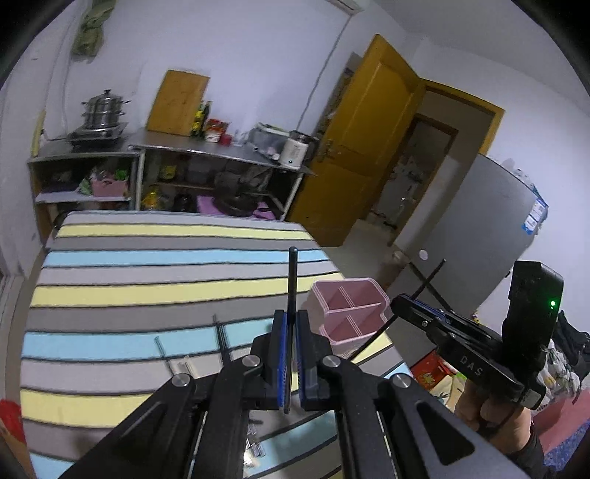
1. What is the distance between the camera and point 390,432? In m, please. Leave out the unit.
0.051
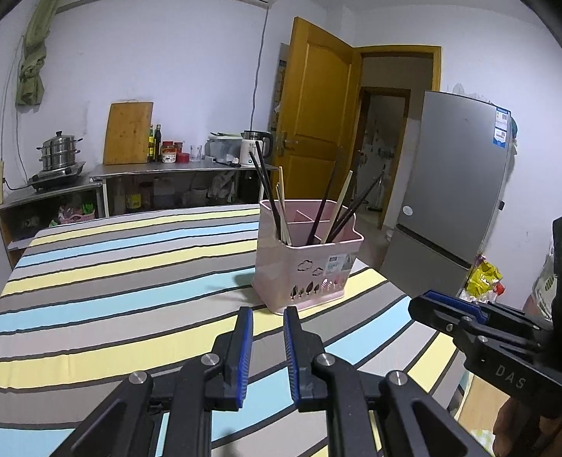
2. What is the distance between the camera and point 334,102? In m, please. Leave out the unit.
1.774
